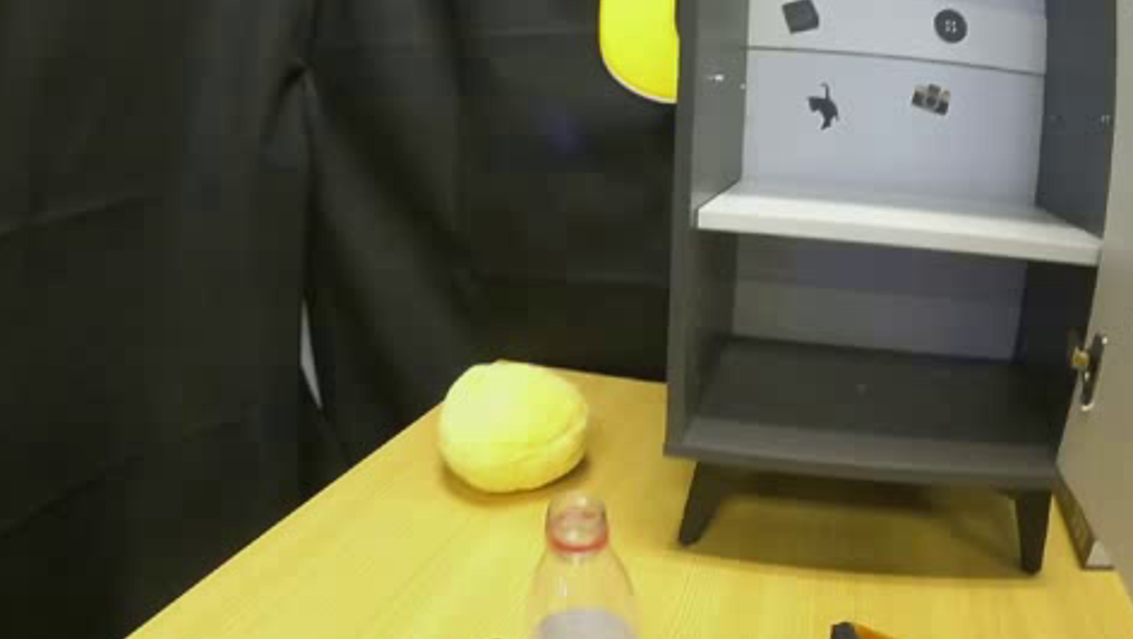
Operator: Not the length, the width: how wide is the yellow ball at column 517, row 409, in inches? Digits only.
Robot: 6.2
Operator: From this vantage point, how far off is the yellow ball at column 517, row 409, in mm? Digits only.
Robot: 759
